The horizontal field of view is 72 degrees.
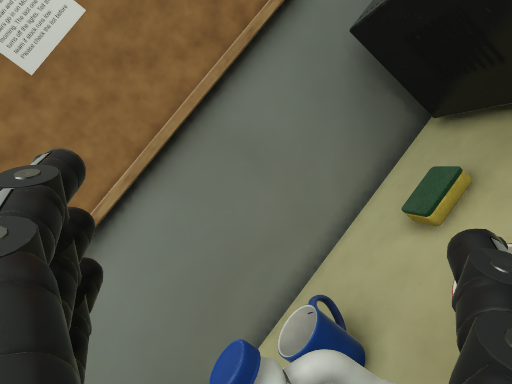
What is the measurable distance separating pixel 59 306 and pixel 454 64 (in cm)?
66.8

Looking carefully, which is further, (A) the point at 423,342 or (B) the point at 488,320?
(A) the point at 423,342

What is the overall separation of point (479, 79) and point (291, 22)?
364mm

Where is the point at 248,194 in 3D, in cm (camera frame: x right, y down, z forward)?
(-1.5, 0.5, 72.3)

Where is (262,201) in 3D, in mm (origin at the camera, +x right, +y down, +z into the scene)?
(13, 20, 731)

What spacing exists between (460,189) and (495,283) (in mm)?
501

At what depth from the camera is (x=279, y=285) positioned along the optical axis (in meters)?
0.751

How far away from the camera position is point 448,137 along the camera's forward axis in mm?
676

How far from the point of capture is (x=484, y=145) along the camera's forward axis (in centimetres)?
57.7

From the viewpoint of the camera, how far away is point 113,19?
63.3 cm

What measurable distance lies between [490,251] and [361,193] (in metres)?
0.684

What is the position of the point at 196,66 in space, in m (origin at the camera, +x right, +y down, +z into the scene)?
(-0.113, -0.238, 0.671)

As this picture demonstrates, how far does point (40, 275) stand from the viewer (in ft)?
0.213

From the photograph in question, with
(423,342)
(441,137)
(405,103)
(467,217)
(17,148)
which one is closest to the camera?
(423,342)

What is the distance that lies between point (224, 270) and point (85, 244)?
61.6cm

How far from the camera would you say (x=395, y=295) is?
0.517 metres

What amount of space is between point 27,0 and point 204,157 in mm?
396

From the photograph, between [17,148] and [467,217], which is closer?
[467,217]

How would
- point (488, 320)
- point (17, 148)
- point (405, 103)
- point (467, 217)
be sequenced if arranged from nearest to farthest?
point (488, 320) < point (467, 217) < point (17, 148) < point (405, 103)

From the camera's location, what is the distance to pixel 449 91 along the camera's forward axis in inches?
25.15

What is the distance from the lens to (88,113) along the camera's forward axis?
24.95 inches

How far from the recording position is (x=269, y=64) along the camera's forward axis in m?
0.716

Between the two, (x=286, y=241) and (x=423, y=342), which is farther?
(x=286, y=241)
